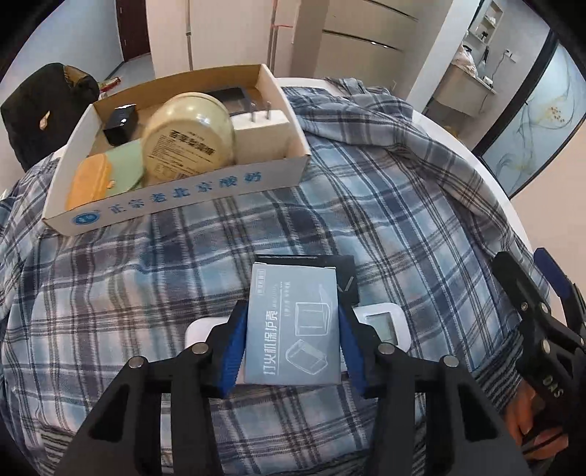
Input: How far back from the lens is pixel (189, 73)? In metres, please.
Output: Approx. 0.190m
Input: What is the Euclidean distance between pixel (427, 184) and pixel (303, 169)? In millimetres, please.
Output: Approx. 156mm
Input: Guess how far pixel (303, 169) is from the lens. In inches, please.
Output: Approx. 6.8in
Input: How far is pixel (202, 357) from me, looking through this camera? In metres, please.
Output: Approx. 0.067m
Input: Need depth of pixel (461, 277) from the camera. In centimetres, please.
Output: Approx. 17.8cm
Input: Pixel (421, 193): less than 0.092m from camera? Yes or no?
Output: No
